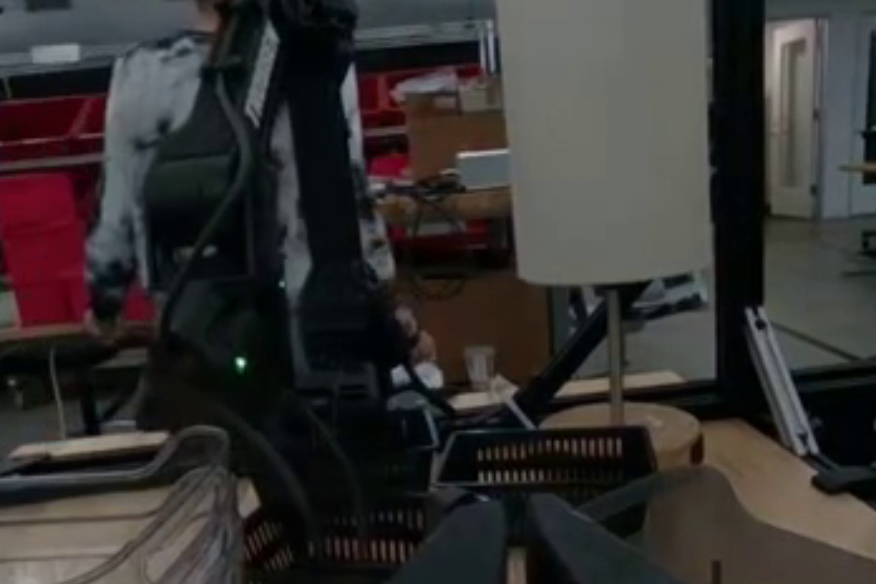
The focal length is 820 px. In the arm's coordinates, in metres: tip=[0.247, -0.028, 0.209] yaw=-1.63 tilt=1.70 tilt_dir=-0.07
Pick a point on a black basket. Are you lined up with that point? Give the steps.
Black basket: pixel (313, 582)
Going straight down, the gripper lands: below the picture
Gap right in the picture ≈ -0.111 m
Gap up in the picture ≈ 0.361 m
Picture right, in the arm's axes = (cos(yaw), sin(yaw)) = (cos(-1.63), sin(-1.63)) = (-0.059, -0.998)
Picture up, in the arm's axes = (-sin(yaw), cos(yaw)) = (0.998, -0.059)
Move = gap right · picture right + gap up · picture up = -0.111 · (-0.059, -0.998) + 0.361 · (0.998, -0.059) = (0.367, 0.089) m
Target = tip + move = (0.247, -0.028) + (0.367, 0.089) = (0.614, 0.061) m
Length of the move = √(0.367² + 0.089²) = 0.378 m
Lined up (within 0.02 m)? 0.378 ≥ 0.02, so no
